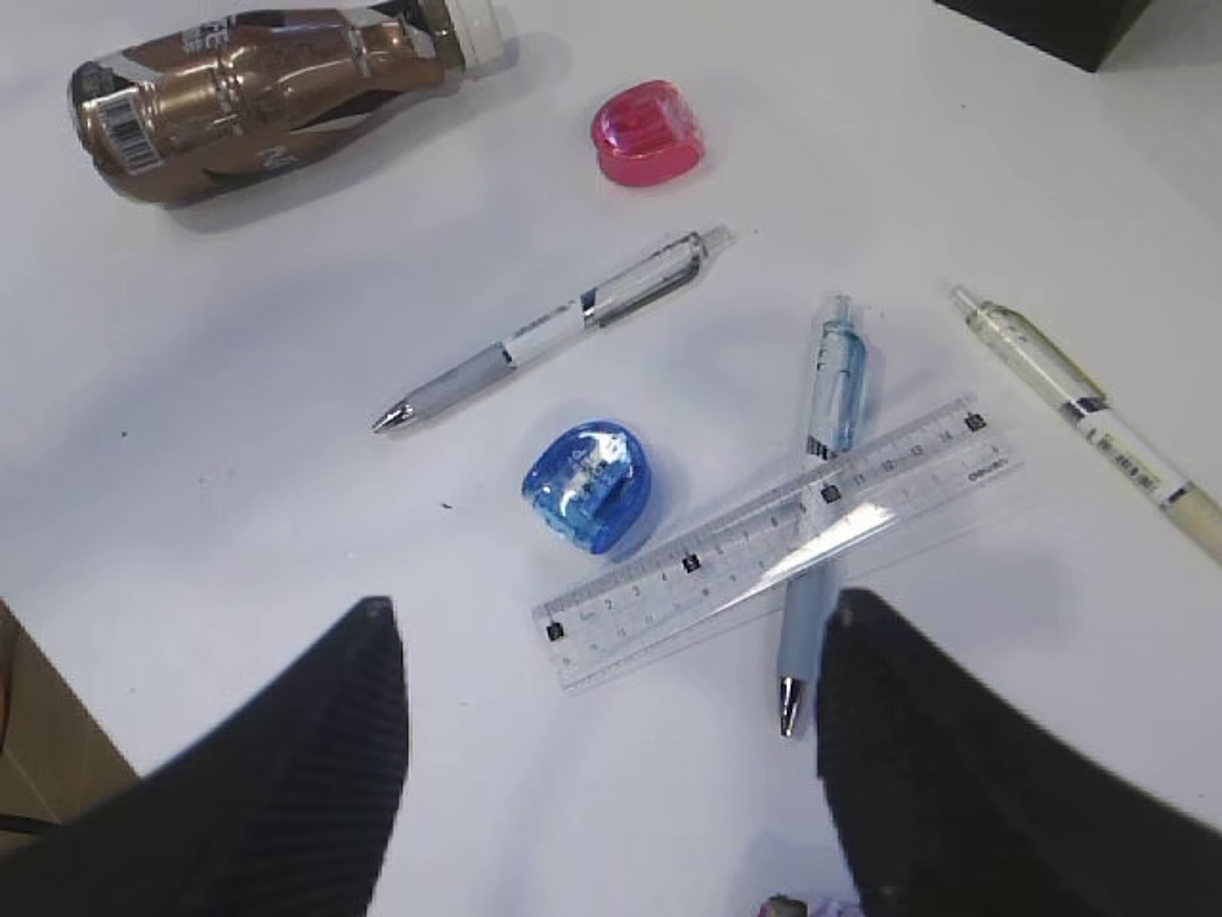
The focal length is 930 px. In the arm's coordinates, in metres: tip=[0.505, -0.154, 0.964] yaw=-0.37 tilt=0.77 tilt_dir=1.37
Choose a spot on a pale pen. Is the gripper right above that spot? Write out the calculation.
Pale pen: at (1100, 432)
Where the gripper would land: (691, 688)
Gap right in the image ≈ 0.132 m
Gap up in the image ≈ 0.075 m
Image right, in the arm's axes = (cos(yaw), sin(yaw)) = (cos(-0.37), sin(-0.37)) = (0.932, -0.362)
Image up, in the arm's axes = (-sin(yaw), cos(yaw)) = (0.362, 0.932)
Move = gap right × image right + gap up × image up = 0.132 × (0.932, -0.362) + 0.075 × (0.362, 0.932) = (0.150, 0.022) m
Goal = tip + move = (0.505, -0.154) + (0.150, 0.022) = (0.655, -0.132) m
Length of the move = √(0.150² + 0.022²) = 0.152 m
Lined up (within 0.02 m)? 0.152 ≥ 0.02, so no
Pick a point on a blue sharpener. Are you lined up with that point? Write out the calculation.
Blue sharpener: at (589, 486)
Where the gripper would land: (691, 688)
Gap right in the image ≈ -0.030 m
Gap up in the image ≈ 0.063 m
Image right, in the arm's axes = (cos(yaw), sin(yaw)) = (cos(-0.37), sin(-0.37)) = (0.932, -0.362)
Image up, in the arm's axes = (-sin(yaw), cos(yaw)) = (0.362, 0.932)
Move = gap right × image right + gap up × image up = -0.030 × (0.932, -0.362) + 0.063 × (0.362, 0.932) = (-0.005, 0.070) m
Goal = tip + move = (0.505, -0.154) + (-0.005, 0.070) = (0.500, -0.084) m
Length of the move = √((-0.005)² + 0.070²) = 0.070 m
Lined up (within 0.02 m)? 0.070 ≥ 0.02, so no
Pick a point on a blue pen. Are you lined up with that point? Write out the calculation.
Blue pen: at (835, 398)
Where the gripper would land: (691, 688)
Gap right in the image ≈ 0.052 m
Gap up in the image ≈ 0.092 m
Image right, in the arm's axes = (cos(yaw), sin(yaw)) = (cos(-0.37), sin(-0.37)) = (0.932, -0.362)
Image up, in the arm's axes = (-sin(yaw), cos(yaw)) = (0.362, 0.932)
Move = gap right × image right + gap up × image up = 0.052 × (0.932, -0.362) + 0.092 × (0.362, 0.932) = (0.082, 0.067) m
Goal = tip + move = (0.505, -0.154) + (0.082, 0.067) = (0.587, -0.087) m
Length of the move = √(0.082² + 0.067²) = 0.106 m
Lined up (within 0.02 m)? 0.106 ≥ 0.02, so no
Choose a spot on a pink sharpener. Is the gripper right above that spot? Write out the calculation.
Pink sharpener: at (650, 134)
Where the gripper would land: (691, 688)
Gap right in the image ≈ -0.007 m
Gap up in the image ≈ 0.205 m
Image right, in the arm's axes = (cos(yaw), sin(yaw)) = (cos(-0.37), sin(-0.37)) = (0.932, -0.362)
Image up, in the arm's axes = (-sin(yaw), cos(yaw)) = (0.362, 0.932)
Move = gap right × image right + gap up × image up = -0.007 × (0.932, -0.362) + 0.205 × (0.362, 0.932) = (0.068, 0.194) m
Goal = tip + move = (0.505, -0.154) + (0.068, 0.194) = (0.573, 0.040) m
Length of the move = √(0.068² + 0.194²) = 0.206 m
Lined up (within 0.02 m)? 0.206 ≥ 0.02, so no
